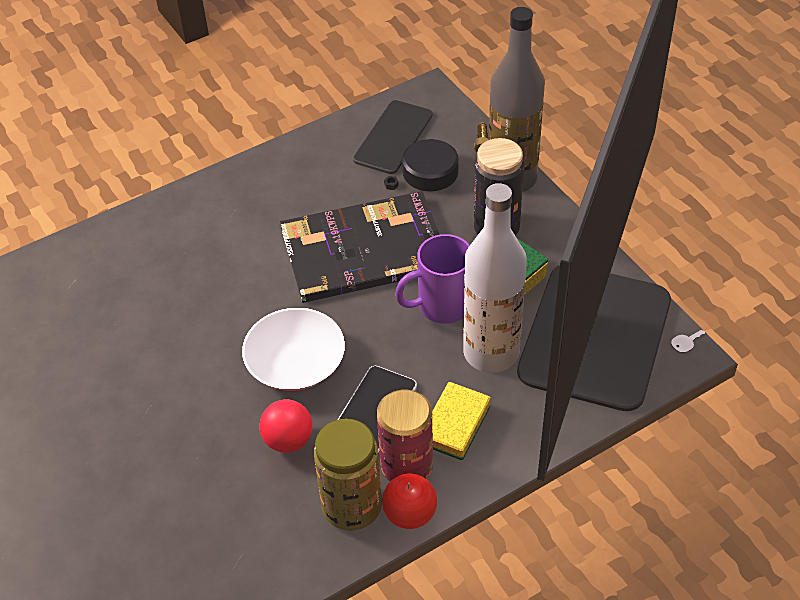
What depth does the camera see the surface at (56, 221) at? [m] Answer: Approx. 3.00 m.
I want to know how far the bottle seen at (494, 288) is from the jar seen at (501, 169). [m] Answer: Approx. 0.23 m.
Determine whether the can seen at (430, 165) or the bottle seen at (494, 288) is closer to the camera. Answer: The bottle.
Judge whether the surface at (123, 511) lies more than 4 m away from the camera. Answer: No.
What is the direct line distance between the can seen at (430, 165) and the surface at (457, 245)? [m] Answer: Approx. 0.22 m.
